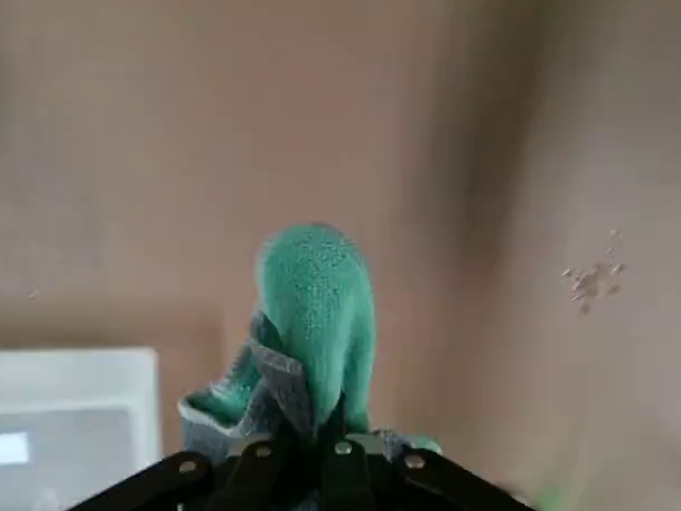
**Question:** Can you tell how far the box near 62,419 is from the camera? (Unit: inches) Leave out the unit.
**Answer:** 16.7

**Question:** How far is pixel 458,433 from where the picture was taken? (Unit: inches) Leave out the unit.
**Answer:** 21.8

**Question:** Camera-to-pixel 391,382 range? (Unit: inches) Leave out the unit.
**Answer:** 19.8

**Question:** Estimate how far from the lens pixel 285,274 is. (Unit: inches) Leave out the unit.
**Answer:** 5.1

**Question:** Distance of pixel 297,248 relative to the box near 62,419? (Unit: inches) Leave out the unit.
**Answer:** 16.8

**Question:** What depth would a depth sensor at the camera report for pixel 308,315? (Unit: inches) Leave out the unit.
**Answer:** 5.0

**Question:** Pixel 297,248 and pixel 654,133: which is further from the camera?
**Answer:** pixel 654,133

**Question:** Estimate, in the real 3D scene, the distance from pixel 458,433 to pixel 308,315. (Unit: inches) Leave out the unit.
**Answer:** 19.9

